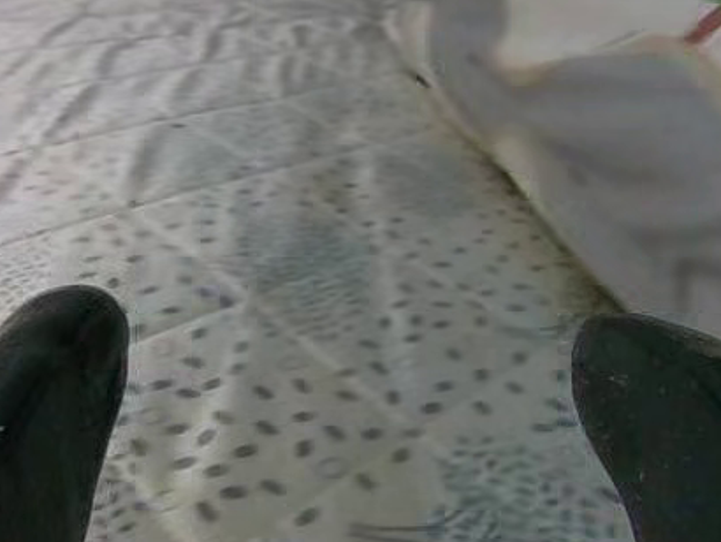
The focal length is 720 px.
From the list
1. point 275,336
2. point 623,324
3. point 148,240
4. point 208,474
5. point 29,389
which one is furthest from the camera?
point 148,240

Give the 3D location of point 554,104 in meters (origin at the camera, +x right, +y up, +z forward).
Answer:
(0.092, 0.079, 0.349)

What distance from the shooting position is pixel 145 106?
1.658ft

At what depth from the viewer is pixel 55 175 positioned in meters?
0.402

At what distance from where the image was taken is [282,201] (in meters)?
0.409

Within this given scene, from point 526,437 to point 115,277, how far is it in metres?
0.191

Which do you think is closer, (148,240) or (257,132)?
(148,240)

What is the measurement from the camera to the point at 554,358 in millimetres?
323

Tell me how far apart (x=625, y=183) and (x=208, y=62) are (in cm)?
41.6

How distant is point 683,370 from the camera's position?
0.080 meters

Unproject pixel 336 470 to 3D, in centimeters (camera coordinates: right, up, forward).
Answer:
(-0.8, -6.9, 24.6)

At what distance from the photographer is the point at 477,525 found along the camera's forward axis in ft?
0.772

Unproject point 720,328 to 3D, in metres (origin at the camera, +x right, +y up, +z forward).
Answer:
(0.117, -0.019, 0.240)

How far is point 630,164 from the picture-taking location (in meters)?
0.298

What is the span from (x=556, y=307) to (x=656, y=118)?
10.7cm

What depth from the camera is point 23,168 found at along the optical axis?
40.4cm

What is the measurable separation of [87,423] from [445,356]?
238 millimetres

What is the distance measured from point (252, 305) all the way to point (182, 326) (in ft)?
0.116

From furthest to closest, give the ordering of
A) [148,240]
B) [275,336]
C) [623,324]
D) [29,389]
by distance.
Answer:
[148,240] > [275,336] > [623,324] > [29,389]

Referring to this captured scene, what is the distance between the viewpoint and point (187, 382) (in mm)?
270

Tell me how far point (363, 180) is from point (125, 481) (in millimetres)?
268

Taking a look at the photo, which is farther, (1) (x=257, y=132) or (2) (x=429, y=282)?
(1) (x=257, y=132)
